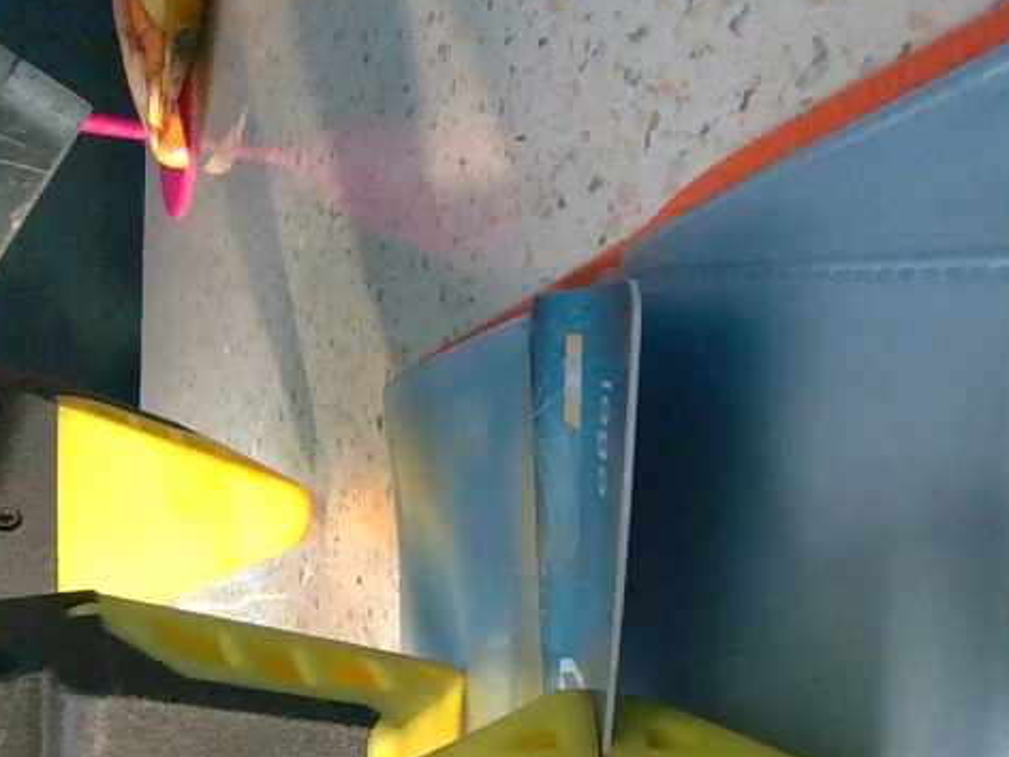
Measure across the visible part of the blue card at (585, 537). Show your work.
Physical size ≈ 4.0 cm
Edge pixels: (585, 289), (585, 689)
Apparent size = 689 − 289 = 400 px
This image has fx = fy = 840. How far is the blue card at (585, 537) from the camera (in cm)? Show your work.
Distance from the camera = focal length × physical size ÷ apparent size = 840 × 4.0 ÷ 400 = 8.4 cm
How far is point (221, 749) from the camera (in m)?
0.09
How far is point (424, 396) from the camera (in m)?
0.16
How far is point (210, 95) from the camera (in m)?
0.34
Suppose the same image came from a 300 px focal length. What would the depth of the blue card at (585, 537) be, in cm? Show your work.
Distance from the camera = focal length × physical size ÷ apparent size = 300 × 4.0 ÷ 400 = 3.0 cm
